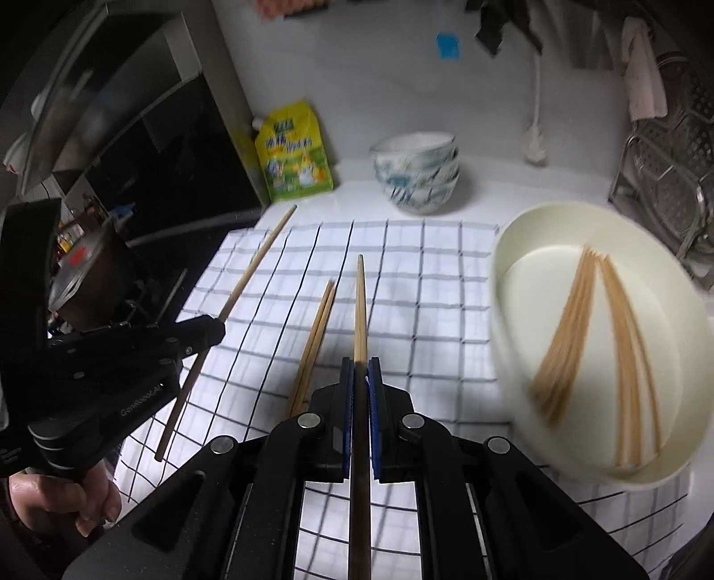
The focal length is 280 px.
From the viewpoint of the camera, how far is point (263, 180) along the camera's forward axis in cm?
44.8

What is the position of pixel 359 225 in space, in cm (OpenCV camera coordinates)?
(0.2, -10.5, 35.3)

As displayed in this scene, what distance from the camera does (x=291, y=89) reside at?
0.34 m

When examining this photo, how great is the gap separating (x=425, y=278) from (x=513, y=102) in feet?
1.06

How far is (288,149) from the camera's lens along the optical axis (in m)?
0.41

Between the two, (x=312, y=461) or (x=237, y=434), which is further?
(x=237, y=434)

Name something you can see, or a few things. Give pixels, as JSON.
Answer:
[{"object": "dish", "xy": [504, 312]}]

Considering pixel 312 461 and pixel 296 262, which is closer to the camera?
pixel 312 461

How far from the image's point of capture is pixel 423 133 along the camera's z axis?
34.0 cm

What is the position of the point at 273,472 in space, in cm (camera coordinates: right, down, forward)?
(-2.1, 4.1, 5.6)

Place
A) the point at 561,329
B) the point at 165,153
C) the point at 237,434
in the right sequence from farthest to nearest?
the point at 165,153 → the point at 237,434 → the point at 561,329

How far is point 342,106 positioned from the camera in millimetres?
359

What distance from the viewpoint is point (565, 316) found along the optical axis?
0.666 feet

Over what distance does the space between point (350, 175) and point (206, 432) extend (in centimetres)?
45.1

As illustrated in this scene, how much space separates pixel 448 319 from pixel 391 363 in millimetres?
72

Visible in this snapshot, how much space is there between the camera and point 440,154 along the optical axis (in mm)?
280

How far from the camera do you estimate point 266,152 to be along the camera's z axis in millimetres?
420

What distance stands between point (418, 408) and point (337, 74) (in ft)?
1.51
